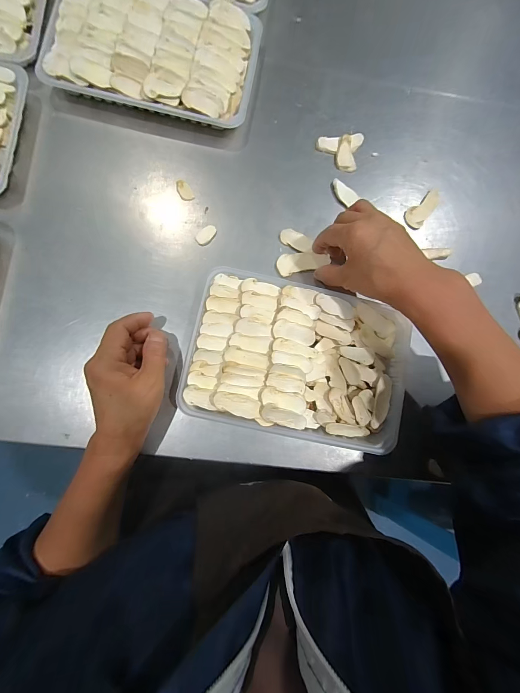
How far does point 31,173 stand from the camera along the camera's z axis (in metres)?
0.339

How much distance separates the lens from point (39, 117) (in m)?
0.344

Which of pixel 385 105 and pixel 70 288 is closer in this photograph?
pixel 70 288

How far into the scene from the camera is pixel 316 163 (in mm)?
381

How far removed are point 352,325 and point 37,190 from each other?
0.388m

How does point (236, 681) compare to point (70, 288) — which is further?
point (70, 288)

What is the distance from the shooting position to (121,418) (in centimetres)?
25.7

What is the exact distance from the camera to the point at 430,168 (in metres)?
0.382

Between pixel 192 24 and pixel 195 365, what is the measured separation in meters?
0.398

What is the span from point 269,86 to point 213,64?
76 mm

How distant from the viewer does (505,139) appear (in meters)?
0.396

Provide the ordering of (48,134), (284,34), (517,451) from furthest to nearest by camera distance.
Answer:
(284,34)
(48,134)
(517,451)

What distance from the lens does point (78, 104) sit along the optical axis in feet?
1.165

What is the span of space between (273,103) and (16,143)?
0.306m

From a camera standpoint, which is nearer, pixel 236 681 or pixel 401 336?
pixel 236 681

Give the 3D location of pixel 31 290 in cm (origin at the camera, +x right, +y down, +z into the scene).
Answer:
(-24.2, -6.0, 31.3)

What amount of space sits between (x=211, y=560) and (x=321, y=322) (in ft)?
0.771

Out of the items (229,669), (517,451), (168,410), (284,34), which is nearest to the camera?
(229,669)

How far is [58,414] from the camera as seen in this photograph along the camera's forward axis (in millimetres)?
306

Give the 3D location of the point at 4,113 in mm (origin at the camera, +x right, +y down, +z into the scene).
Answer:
(-277, -252, 320)

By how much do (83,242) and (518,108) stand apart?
594 millimetres

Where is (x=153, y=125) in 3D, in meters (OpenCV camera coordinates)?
(-0.132, -0.274, 0.366)

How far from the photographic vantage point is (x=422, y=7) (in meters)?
0.413
